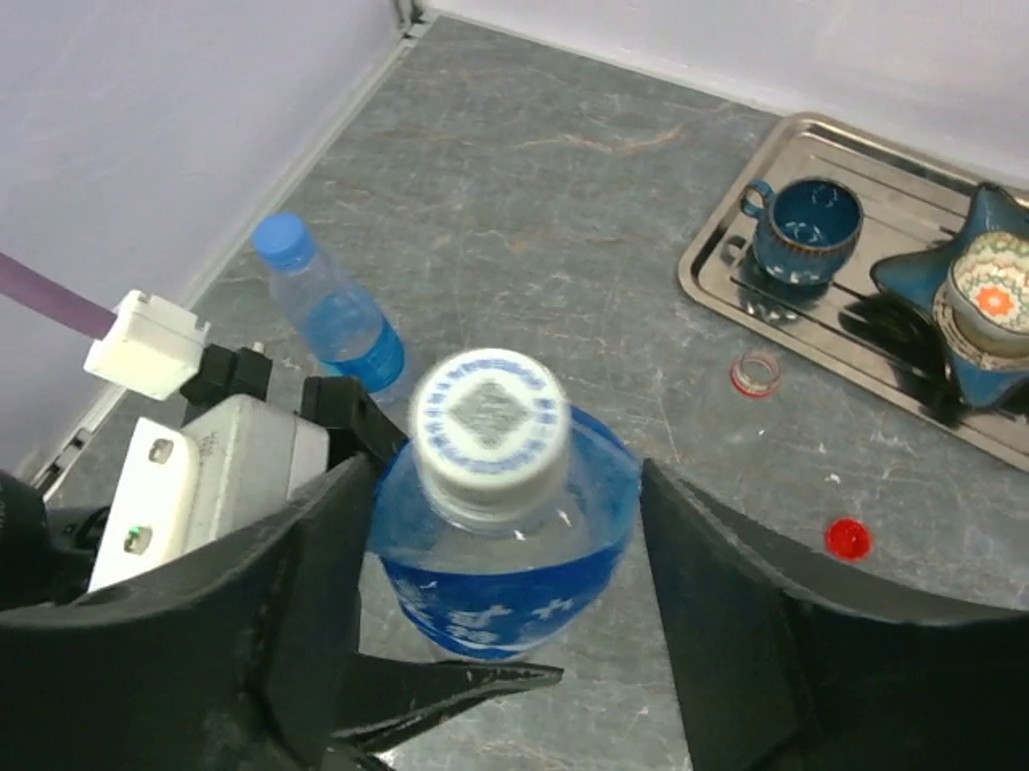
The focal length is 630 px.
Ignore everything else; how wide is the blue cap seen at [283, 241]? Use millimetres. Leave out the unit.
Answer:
32
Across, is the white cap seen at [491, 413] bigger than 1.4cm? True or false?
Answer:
True
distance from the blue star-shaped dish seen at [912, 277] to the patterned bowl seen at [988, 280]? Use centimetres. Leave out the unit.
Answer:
5
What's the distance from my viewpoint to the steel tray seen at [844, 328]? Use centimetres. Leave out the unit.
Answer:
55
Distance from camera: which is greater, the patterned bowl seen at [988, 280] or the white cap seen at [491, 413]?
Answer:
patterned bowl
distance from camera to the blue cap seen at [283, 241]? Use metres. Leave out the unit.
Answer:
0.37
